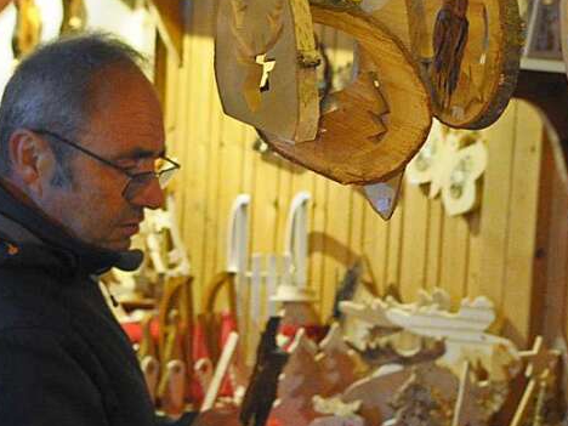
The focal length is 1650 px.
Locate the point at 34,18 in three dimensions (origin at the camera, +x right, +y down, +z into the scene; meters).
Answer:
(-0.64, -0.50, 4.25)

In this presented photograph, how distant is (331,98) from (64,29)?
90.6 inches

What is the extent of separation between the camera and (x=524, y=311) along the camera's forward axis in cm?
398

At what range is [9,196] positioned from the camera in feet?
8.22

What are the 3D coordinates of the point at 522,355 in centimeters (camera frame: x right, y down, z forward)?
(54, 32, 376)

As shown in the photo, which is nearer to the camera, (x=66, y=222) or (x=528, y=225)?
(x=66, y=222)

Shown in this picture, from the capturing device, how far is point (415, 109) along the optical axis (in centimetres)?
204

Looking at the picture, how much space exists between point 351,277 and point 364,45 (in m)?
2.19

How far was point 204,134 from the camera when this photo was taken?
4605mm

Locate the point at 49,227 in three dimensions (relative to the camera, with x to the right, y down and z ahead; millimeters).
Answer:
(-352, 22, 2469)

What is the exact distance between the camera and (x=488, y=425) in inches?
147

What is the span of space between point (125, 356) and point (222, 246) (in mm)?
2121

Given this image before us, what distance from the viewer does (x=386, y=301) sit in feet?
13.5

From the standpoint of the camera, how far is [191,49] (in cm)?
462

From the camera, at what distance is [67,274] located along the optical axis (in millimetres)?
2473

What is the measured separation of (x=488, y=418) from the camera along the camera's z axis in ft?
12.2

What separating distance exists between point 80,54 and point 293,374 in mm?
1602

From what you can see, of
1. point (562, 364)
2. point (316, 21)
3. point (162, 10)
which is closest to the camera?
point (316, 21)

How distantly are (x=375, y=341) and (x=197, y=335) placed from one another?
0.48 metres

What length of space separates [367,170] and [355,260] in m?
2.28

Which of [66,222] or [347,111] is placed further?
[66,222]

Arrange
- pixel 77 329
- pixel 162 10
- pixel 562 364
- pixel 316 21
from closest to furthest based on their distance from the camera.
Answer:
pixel 316 21
pixel 77 329
pixel 562 364
pixel 162 10

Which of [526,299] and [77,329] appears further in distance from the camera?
[526,299]
